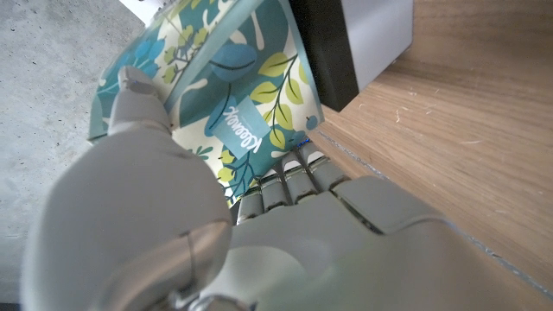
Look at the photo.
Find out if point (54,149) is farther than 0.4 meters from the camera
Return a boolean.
true

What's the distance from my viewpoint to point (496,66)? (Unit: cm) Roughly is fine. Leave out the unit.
12

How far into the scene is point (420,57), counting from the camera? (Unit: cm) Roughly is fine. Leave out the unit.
16

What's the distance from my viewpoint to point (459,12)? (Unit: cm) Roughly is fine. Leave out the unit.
12

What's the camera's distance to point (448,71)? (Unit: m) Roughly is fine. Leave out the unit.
0.15

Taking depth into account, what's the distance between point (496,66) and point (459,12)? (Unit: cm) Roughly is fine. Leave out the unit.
4

